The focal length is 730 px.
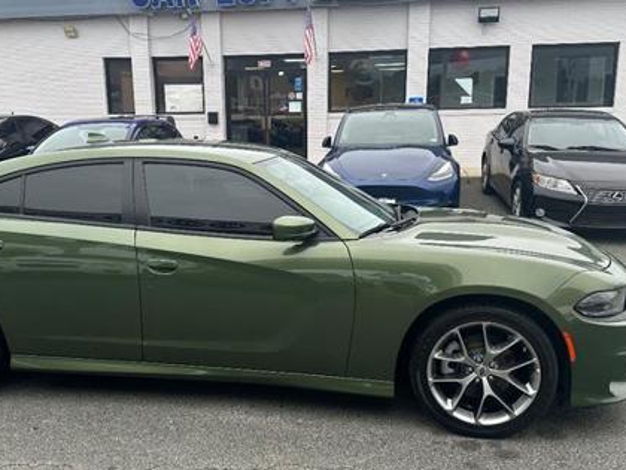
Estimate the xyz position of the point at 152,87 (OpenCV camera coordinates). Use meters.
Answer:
(-3.60, -3.31, 16.31)

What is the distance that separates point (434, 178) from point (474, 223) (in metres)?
3.83

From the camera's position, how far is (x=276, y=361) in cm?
394

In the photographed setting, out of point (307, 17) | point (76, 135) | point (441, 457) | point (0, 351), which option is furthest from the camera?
point (307, 17)

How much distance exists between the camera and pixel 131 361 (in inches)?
162

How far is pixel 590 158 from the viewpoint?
30.4ft

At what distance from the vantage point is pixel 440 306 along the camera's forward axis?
3.80 meters

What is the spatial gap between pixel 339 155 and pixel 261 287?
216 inches

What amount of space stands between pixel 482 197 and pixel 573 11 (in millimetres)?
5267

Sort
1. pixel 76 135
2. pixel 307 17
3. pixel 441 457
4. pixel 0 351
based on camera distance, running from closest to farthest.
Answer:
pixel 441 457 → pixel 0 351 → pixel 76 135 → pixel 307 17

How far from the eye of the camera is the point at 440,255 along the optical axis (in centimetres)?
380

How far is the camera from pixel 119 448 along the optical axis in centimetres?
363

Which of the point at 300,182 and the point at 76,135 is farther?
the point at 76,135

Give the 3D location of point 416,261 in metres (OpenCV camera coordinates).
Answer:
(0.53, 0.14, 3.78)

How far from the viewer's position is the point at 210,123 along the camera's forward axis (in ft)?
53.0

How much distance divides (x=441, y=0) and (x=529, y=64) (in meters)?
2.25

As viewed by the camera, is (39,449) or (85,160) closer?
(39,449)

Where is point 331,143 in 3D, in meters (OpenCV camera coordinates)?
(0.26, -1.28, 10.38)

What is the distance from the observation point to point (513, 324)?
3721 mm

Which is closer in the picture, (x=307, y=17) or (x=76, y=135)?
(x=76, y=135)

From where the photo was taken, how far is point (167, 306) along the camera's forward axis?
3.99m

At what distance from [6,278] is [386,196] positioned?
478 centimetres

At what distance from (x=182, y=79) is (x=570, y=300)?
13.9 meters
